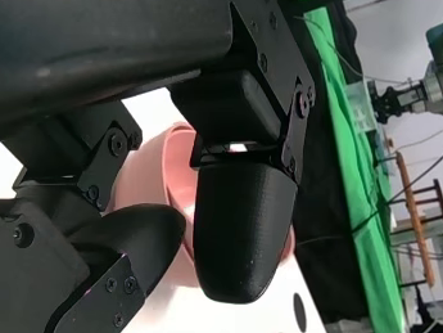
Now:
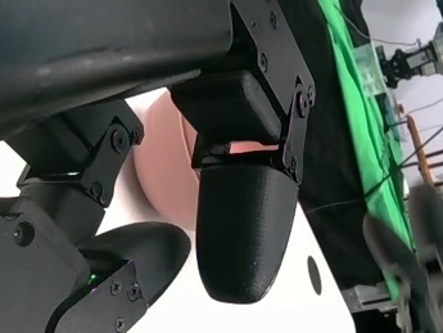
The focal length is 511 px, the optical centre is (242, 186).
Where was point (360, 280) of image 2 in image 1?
[344, 315]
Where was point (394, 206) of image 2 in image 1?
[381, 241]
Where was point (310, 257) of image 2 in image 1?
[295, 294]
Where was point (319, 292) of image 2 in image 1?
[303, 329]
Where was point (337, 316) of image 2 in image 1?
out of view
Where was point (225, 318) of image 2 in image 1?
out of view
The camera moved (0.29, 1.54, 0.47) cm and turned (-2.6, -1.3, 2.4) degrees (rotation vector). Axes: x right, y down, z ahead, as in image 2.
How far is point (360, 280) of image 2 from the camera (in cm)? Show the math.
In image 1: (344, 315)
Lens distortion: small
With the camera's turn undone = (344, 315) rotated by (2.6, 1.3, -2.4) degrees = (360, 287)
Disparity in y = 287 - 280 = 7 px, too small to triangulate
Estimated depth ≈ 125.3 cm
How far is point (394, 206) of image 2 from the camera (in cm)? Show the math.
In image 1: (381, 241)
Lens distortion: small
With the camera's turn undone = (381, 241) rotated by (2.6, 1.3, -2.4) degrees = (395, 212)
Disparity in y = 212 - 206 = 6 px, too small to triangulate
Estimated depth ≈ 124.0 cm
